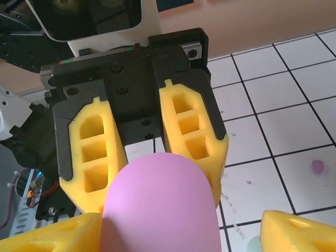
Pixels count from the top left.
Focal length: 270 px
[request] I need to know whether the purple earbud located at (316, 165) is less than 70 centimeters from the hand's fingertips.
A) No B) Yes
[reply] B)
